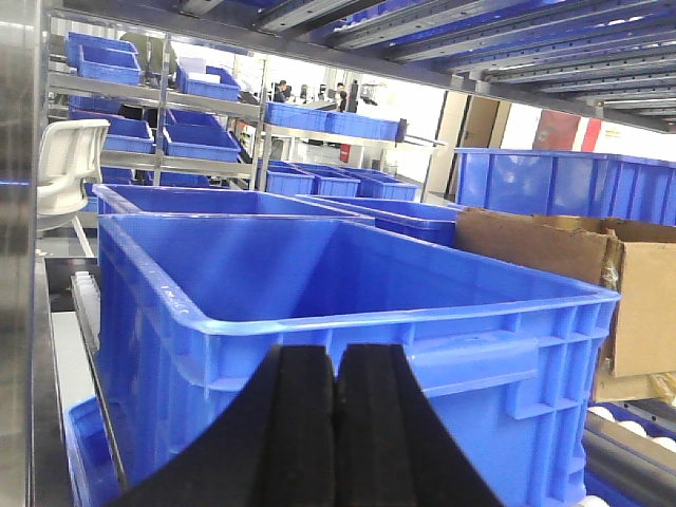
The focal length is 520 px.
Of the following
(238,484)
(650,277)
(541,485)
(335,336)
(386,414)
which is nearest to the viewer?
(238,484)

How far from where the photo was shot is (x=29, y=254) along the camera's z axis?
246mm

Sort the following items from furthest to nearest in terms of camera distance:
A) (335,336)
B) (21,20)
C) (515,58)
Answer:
(515,58)
(335,336)
(21,20)

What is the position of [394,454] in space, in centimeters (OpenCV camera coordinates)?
(1.0, 3.5, 8.1)

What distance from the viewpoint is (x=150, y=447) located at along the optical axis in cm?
34.0

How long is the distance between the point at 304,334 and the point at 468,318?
0.352 ft

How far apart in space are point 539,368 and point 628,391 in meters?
0.35

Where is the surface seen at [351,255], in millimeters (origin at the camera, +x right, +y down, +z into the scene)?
(32, 35, 695)

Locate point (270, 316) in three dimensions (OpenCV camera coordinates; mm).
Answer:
(-77, 118, 706)

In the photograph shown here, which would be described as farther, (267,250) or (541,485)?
(267,250)

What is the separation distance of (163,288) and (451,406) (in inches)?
7.31

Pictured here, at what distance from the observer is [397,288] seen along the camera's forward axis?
1.996 ft

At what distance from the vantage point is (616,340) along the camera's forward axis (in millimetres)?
587

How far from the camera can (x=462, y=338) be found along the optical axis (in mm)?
311

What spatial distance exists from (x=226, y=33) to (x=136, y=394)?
773 millimetres

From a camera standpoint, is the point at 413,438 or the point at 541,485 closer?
the point at 413,438

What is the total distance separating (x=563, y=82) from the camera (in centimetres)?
138.3

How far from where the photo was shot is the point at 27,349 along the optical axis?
9.91 inches

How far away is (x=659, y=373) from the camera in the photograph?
2.036ft

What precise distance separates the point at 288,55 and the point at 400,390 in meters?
1.03

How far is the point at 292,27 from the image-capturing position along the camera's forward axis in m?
1.01

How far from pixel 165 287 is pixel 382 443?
9.70 inches

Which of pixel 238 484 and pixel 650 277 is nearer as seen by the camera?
pixel 238 484
